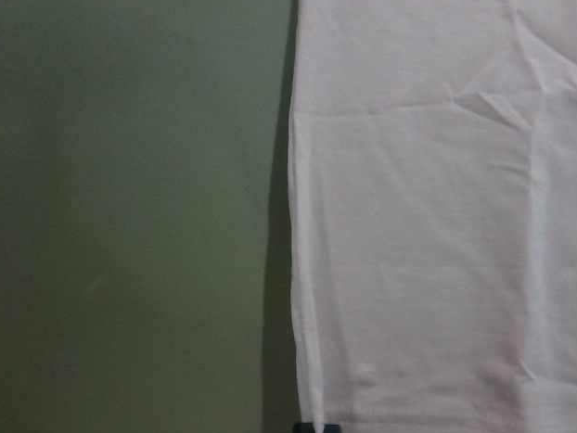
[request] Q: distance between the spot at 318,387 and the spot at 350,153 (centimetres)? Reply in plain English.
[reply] It's about 9.8 cm.
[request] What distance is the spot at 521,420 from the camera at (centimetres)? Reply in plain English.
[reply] Roughly 18.2 cm from the viewpoint.
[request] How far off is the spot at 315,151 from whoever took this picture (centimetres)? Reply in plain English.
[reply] Looks like 18.4 cm.
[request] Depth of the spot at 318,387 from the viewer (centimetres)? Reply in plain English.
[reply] 17.6 cm or so.
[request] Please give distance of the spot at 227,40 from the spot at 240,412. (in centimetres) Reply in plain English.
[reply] They're about 15.5 cm apart.
